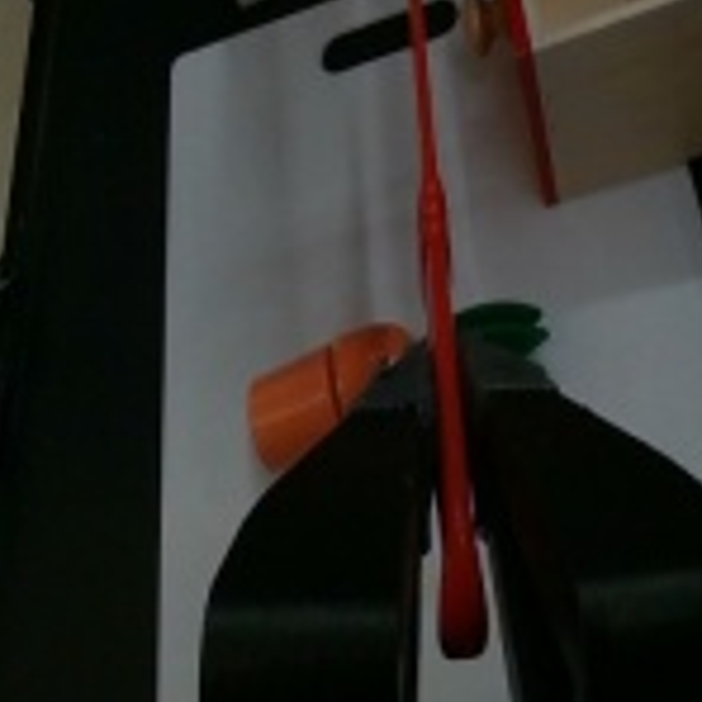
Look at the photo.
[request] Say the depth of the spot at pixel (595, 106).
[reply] ~30.2 centimeters.
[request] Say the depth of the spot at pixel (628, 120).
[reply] ~31.1 centimeters.
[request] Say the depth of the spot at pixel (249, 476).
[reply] ~37.7 centimeters.
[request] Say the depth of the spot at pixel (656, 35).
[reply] ~27.4 centimeters.
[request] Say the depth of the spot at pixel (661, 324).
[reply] ~33.1 centimeters.
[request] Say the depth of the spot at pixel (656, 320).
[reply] ~33.3 centimeters.
